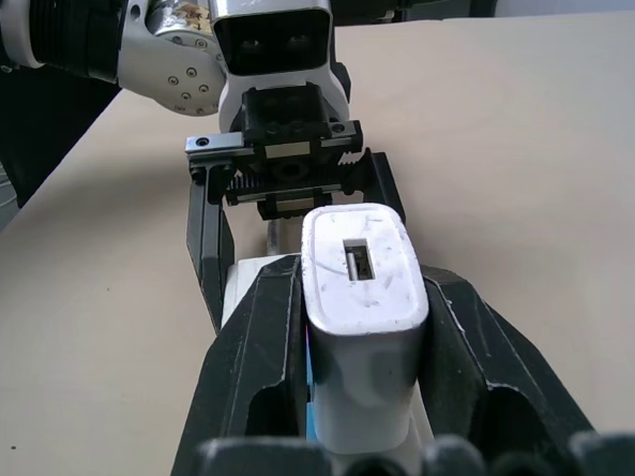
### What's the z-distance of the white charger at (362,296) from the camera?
7.7 cm

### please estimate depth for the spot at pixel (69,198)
27.3 cm

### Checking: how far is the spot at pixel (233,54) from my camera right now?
16.3 cm

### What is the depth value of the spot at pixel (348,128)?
18.3 cm

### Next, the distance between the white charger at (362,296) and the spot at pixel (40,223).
24.7 cm

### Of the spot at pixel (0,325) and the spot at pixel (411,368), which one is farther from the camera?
the spot at pixel (0,325)

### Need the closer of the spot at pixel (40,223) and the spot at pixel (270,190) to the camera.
the spot at pixel (270,190)

